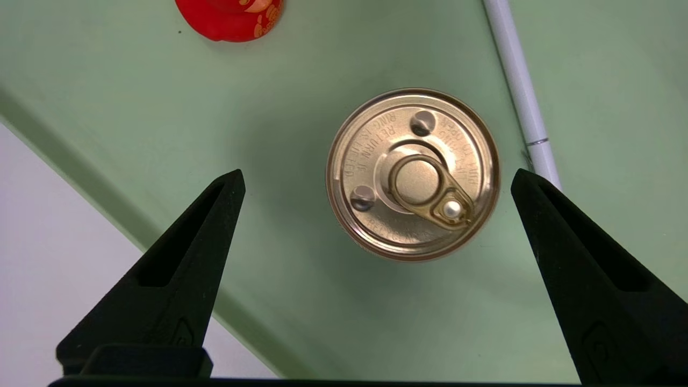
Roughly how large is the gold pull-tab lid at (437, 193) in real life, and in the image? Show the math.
Actual size ≈ 3.5 cm
Edge pixels: (391, 169), (473, 211)
Size in the image = sqrt((473 - 391)^2 + (211 - 169)^2) = 92 px
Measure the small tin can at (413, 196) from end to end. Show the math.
Actual size ≈ 6.7 cm
Edge pixels: (413, 88), (413, 260)
Size in the image = 260 - 88 = 172 px
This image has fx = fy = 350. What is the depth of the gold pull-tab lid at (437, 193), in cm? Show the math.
Distance = focal length * actual size / size in the image = 350 * 3.5 / 92 = 13.3 cm
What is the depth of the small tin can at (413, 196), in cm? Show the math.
Distance = focal length * actual size / size in the image = 350 * 6.7 / 172 = 13.6 cm
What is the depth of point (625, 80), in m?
0.16
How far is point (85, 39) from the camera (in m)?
0.17
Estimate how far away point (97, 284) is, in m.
0.18
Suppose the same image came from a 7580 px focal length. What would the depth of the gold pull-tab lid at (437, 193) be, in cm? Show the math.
Distance = focal length * actual size / size in the image = 7580 * 3.5 / 92 = 288.4 cm
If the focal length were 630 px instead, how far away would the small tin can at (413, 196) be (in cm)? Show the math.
Distance = focal length * actual size / size in the image = 630 * 6.7 / 172 = 24.5 cm
